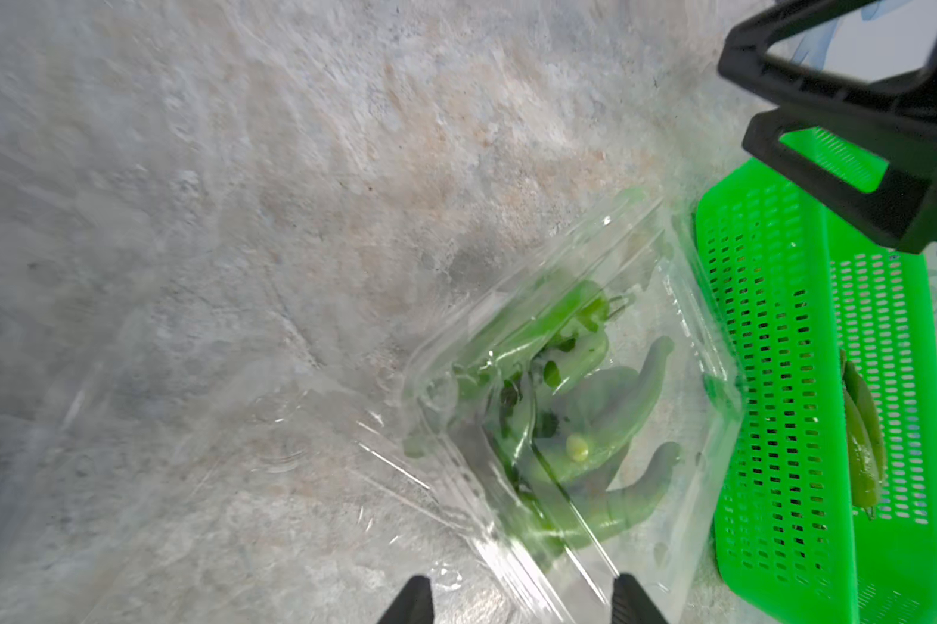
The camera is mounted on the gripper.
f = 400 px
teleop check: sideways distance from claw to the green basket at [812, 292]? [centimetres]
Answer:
My estimate is 17.0 centimetres to the right.
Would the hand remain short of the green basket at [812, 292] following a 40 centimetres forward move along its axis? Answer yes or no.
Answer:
no
